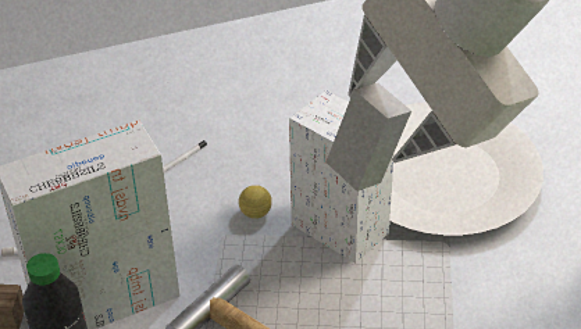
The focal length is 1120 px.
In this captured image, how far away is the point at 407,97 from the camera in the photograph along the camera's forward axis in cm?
149.7

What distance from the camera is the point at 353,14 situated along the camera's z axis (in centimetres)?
163.5

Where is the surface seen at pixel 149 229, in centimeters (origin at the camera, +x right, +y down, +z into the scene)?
(-14.6, 6.8, 116.2)

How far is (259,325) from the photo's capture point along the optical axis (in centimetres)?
118.9

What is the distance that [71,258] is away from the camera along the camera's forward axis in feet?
3.726

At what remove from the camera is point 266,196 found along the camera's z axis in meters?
1.318

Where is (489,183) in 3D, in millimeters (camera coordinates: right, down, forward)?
(242, 24, 1369)

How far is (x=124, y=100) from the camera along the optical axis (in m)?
1.503

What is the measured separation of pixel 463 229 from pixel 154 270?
35.8 centimetres

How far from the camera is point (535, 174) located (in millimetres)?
1360

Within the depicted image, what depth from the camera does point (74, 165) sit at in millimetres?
1094

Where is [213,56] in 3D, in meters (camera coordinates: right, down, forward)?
(-0.108, -0.151, 1.570)

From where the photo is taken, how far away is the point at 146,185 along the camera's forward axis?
1120mm
